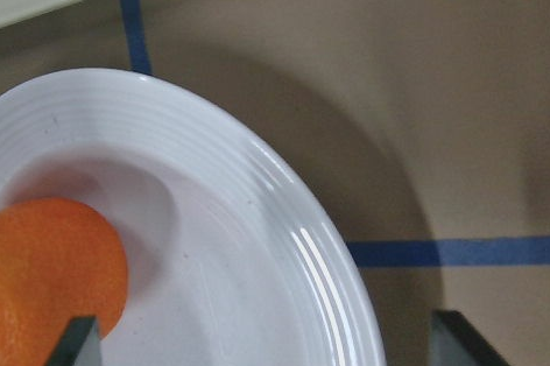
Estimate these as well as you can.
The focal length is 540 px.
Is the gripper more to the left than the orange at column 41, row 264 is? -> no
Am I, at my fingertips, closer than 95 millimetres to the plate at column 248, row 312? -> yes
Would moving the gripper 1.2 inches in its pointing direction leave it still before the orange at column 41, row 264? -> yes
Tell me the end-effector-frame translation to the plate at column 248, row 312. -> left 1 millimetre / down 23 millimetres / forward 61 millimetres
